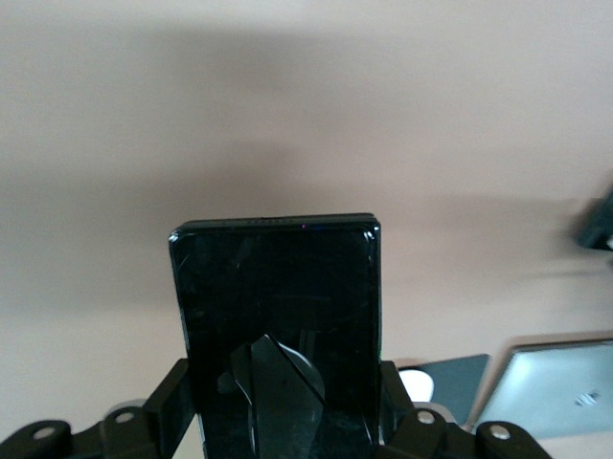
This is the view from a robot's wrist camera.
* **depth at pixel (x=116, y=107) (cm):** 24.1
* **sensor-to-pixel (x=274, y=393) distance (cm):** 13.8
* **which nearer pixel (x=570, y=91) vs pixel (x=329, y=51):** pixel (x=329, y=51)
* **depth margin pixel (x=80, y=129) over pixel (x=361, y=404) (cm):** 10.8
